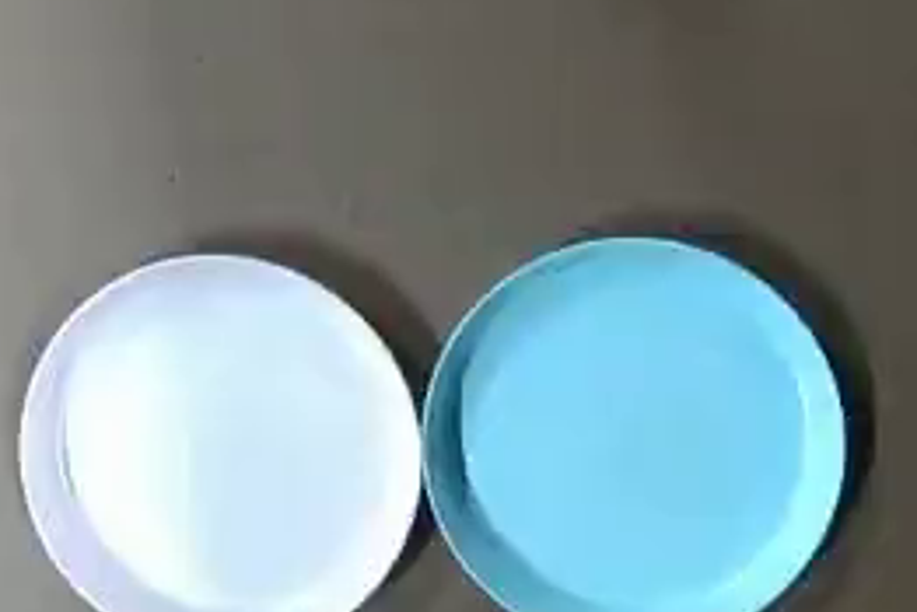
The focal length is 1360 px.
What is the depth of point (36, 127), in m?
0.624
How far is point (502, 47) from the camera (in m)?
0.599
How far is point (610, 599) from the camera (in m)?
0.611
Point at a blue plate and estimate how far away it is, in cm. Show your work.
Position in the image: (638, 442)
Edge pixels: (425, 444), (852, 444)
Size in pixels = 852 - 425 = 427 px
Actual size: about 18.6 cm
Distance = focal length * actual size / size in pixels = 1360 * 18.6 / 427 = 59.2 cm
